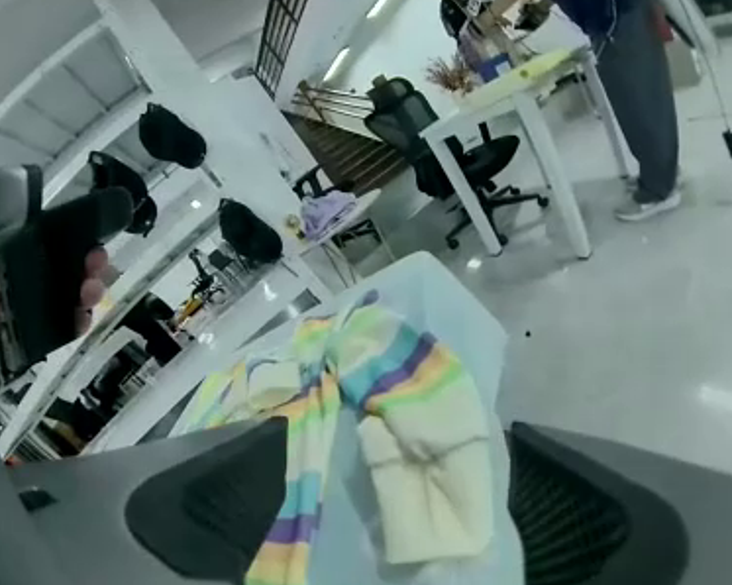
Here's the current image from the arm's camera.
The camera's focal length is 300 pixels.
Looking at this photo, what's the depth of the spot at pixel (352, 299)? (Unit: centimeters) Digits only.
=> 50.1
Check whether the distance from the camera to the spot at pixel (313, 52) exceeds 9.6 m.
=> no
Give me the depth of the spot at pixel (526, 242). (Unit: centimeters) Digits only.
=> 140.1
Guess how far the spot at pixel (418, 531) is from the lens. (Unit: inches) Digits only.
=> 6.0
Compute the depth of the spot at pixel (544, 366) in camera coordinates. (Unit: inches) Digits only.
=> 33.4
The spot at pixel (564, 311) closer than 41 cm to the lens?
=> no
